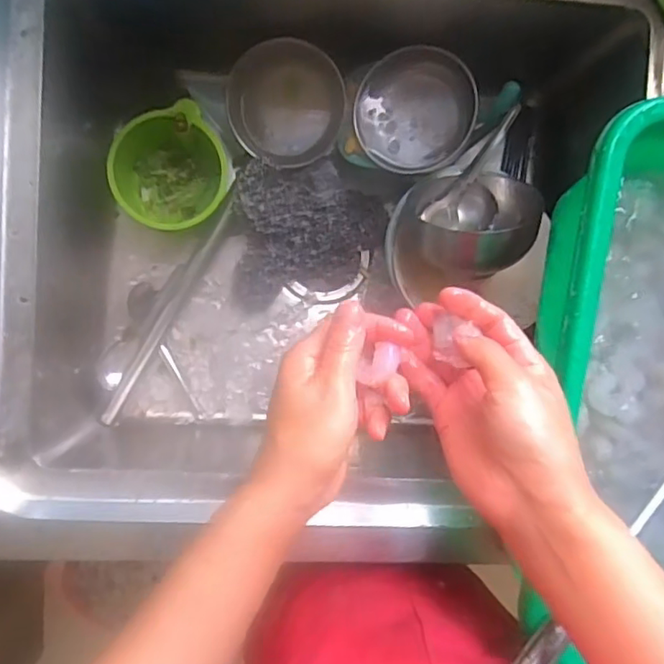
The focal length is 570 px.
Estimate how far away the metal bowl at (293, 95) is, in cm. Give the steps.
Opposite edges: (286, 37), (286, 168)
True span ≈ 14.5 cm
Apparent span = 168 - 37 = 131 px
Distance from the camera = focal length * true span / apparent span = 570 * 14.5 / 131 = 63.1 cm
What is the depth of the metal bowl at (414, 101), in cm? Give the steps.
Opposite edges: (414, 45), (414, 174)
True span ≈ 13.3 cm
Apparent span = 174 - 45 = 129 px
Distance from the camera = focal length * true span / apparent span = 570 * 13.3 / 129 = 58.8 cm
